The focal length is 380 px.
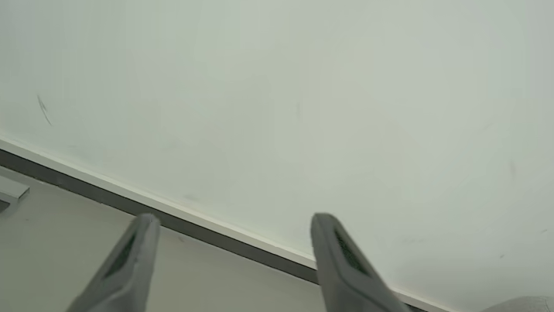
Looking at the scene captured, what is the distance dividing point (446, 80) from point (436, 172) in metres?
0.18

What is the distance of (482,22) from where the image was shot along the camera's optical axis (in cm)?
65.9

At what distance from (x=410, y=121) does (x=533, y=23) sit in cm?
23.1

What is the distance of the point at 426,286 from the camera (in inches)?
35.54

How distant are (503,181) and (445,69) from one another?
26.9 centimetres

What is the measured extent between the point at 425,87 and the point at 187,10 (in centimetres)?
42.7

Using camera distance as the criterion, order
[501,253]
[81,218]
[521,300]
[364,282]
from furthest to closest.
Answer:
[501,253] > [81,218] > [521,300] > [364,282]

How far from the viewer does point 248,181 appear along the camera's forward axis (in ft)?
2.55

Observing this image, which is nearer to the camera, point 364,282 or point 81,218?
point 364,282

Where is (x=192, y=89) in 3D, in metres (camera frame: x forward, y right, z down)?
(0.691, -0.155, -0.121)

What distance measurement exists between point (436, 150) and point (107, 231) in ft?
2.19

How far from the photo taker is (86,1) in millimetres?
622

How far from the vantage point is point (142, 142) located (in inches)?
28.89

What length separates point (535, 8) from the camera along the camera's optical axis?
653mm

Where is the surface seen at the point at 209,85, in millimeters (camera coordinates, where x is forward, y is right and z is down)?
(690, -123, -127)

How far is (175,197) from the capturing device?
0.79m

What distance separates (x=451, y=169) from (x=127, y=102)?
0.63 meters

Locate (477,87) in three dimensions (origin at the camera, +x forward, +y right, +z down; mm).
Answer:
(703, 340, -115)

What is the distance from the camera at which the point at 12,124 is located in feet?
2.33

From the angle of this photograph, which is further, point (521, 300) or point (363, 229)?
point (363, 229)

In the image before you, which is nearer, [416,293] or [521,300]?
[521,300]

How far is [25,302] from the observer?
0.53 meters

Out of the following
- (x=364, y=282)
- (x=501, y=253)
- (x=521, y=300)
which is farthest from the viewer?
(x=501, y=253)
